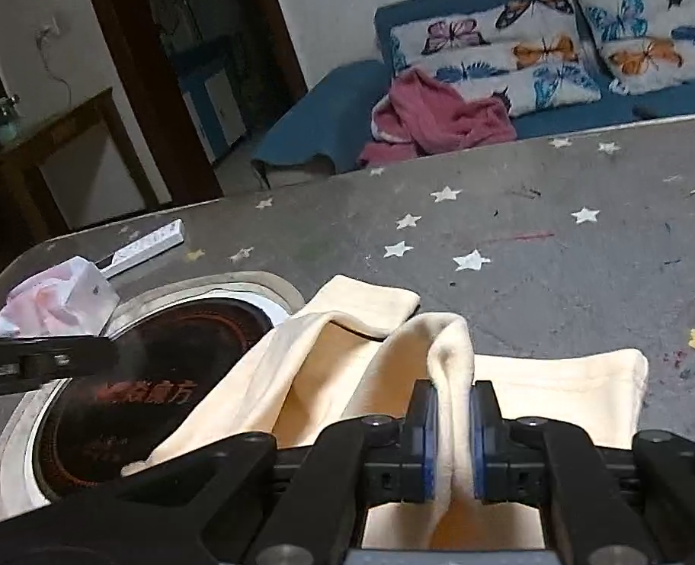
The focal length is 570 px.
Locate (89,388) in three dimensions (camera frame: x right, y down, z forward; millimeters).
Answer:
(-235, 95, 468)

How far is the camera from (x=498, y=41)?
5.224 feet

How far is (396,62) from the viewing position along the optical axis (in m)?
1.77

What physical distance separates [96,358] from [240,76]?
12.062 feet

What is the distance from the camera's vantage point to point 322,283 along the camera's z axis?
46.6 cm

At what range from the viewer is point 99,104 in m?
2.32

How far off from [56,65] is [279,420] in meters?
2.69

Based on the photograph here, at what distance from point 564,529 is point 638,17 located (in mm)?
1806

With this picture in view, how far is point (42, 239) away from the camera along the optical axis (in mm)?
1995

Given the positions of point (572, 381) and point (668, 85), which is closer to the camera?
point (572, 381)

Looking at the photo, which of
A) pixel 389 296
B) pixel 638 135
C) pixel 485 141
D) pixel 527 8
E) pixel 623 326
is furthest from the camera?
pixel 527 8

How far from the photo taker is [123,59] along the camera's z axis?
2.27 metres

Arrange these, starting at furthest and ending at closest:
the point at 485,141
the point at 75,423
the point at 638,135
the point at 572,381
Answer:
1. the point at 485,141
2. the point at 638,135
3. the point at 75,423
4. the point at 572,381

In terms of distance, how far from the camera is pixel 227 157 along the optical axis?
3342mm

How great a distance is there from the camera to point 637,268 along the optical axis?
339 mm

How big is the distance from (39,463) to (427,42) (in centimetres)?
166.1

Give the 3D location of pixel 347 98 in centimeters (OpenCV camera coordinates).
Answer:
(-1.1, -49.6, 148.8)

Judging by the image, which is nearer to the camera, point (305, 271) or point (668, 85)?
point (305, 271)

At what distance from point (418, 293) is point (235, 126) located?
130.85 inches

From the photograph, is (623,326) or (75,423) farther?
(75,423)

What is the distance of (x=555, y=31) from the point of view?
1.54 meters

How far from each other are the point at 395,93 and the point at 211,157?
1.88 m

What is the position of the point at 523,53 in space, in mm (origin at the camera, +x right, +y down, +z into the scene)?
(516, -698, 1565)
